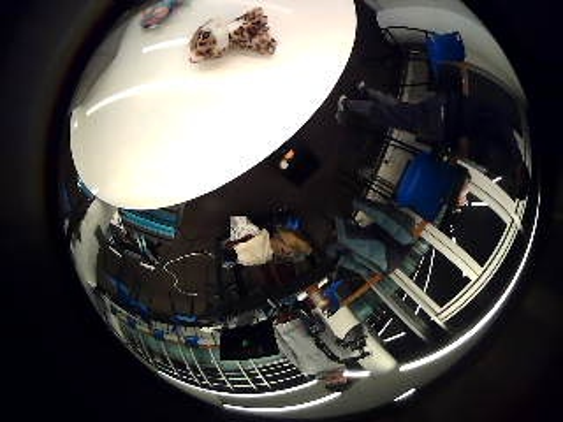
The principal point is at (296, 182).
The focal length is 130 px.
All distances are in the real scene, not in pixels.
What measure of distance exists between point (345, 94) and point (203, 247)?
2.20 m

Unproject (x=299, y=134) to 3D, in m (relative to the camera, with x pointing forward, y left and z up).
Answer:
(1.146, -0.017, 0.393)

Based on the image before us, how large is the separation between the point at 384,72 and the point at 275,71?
82.89 inches

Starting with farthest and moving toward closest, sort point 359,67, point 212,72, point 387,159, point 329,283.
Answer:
point 387,159 → point 359,67 → point 329,283 → point 212,72

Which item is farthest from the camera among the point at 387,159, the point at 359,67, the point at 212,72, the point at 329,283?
the point at 387,159

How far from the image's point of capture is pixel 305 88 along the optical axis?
26.9cm

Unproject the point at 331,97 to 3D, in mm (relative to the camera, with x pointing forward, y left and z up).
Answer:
(1150, -329, 793)

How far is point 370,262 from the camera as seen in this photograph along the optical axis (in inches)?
36.77

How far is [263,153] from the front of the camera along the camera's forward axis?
11.67 inches

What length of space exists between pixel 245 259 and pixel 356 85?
2119mm

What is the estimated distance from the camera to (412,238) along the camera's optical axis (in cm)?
74.4

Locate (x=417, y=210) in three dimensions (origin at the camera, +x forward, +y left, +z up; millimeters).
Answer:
(806, -960, -254)

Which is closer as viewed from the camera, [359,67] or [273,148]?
[273,148]

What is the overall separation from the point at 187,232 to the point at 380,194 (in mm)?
1923

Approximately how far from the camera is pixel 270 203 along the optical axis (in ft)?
4.13

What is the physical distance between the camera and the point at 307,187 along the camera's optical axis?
1406mm

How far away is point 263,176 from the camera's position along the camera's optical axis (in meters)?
1.12

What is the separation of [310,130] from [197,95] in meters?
1.08

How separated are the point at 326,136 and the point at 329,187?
618mm

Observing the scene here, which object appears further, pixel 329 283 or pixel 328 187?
pixel 328 187

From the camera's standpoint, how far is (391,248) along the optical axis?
0.83m

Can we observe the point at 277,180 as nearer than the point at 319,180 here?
Yes

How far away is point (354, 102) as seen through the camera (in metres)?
1.09
